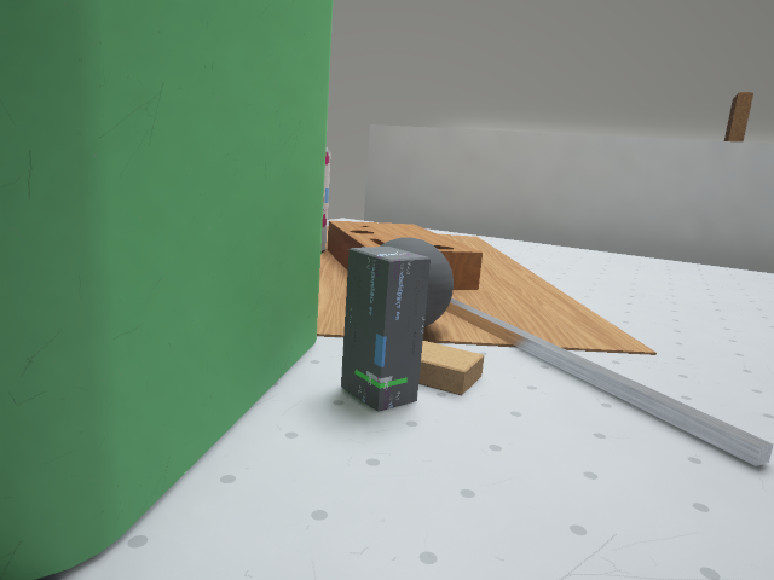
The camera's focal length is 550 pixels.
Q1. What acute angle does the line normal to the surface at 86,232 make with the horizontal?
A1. 0°

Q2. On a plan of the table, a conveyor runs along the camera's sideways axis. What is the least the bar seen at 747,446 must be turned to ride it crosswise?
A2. 28°

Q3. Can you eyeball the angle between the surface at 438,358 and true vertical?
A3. 88°

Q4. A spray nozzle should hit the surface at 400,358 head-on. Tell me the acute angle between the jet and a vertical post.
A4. 90°

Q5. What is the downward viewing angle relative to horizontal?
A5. 13°

